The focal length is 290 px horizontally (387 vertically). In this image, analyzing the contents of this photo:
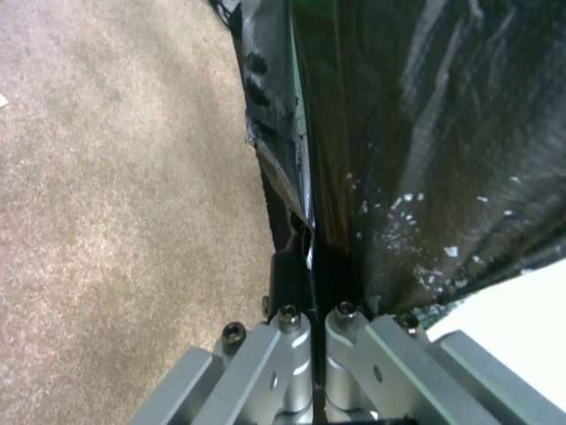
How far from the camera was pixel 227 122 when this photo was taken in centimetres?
61.7

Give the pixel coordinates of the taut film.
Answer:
(413, 147)

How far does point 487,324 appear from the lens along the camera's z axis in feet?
1.249

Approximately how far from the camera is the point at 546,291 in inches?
13.59
